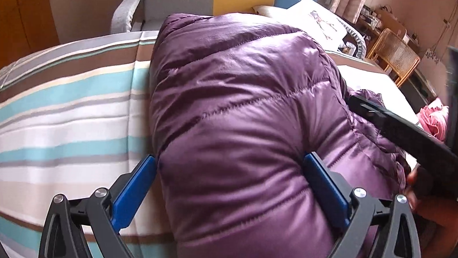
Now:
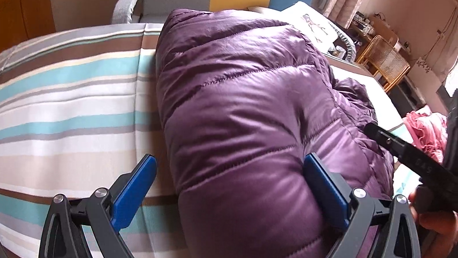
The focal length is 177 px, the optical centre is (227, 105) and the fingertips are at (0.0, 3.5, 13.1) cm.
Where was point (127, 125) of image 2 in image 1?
[120, 153]
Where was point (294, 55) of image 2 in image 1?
[308, 73]
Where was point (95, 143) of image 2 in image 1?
[87, 173]
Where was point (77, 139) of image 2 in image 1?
[69, 168]
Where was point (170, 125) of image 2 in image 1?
[164, 162]
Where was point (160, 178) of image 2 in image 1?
[157, 215]
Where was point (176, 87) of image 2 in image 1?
[171, 115]
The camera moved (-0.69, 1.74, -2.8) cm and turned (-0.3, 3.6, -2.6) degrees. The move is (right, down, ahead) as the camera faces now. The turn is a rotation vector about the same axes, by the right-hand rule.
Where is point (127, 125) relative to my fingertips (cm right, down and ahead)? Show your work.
Same point in image 1: (120, 153)
Lens distortion: too large to triangulate
Estimated depth ≈ 15.7 cm
Right of the camera ≈ -10.0 cm
Down from the camera ≈ 2.0 cm
Offset = (right, down, depth) - fingertips = (-10.0, 2.0, 15.7) - (0.0, 3.5, 13.1) = (-10.0, -1.5, 2.6) cm
Would closing now pinch that exact spot? no
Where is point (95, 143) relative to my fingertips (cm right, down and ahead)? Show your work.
Same point in image 1: (87, 173)
Lens distortion: too large to triangulate
Estimated depth ≈ 13.1 cm
Right of the camera ≈ -12.6 cm
Down from the camera ≈ 3.6 cm
Offset = (right, down, depth) - fingertips = (-12.6, 3.6, 13.1) - (0.0, 3.5, 13.1) = (-12.6, 0.1, 0.0) cm
Would closing now pinch that exact spot? no
